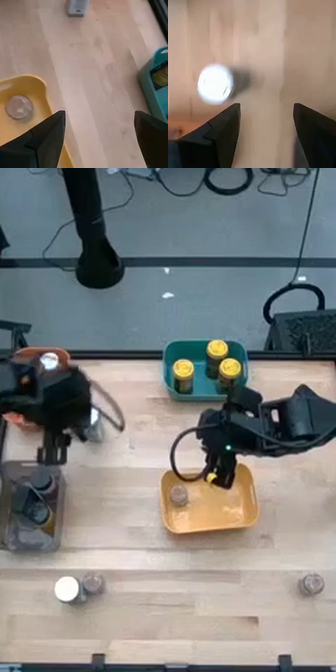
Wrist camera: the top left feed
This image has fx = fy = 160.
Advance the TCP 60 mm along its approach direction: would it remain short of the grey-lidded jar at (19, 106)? Yes
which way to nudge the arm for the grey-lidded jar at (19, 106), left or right Left
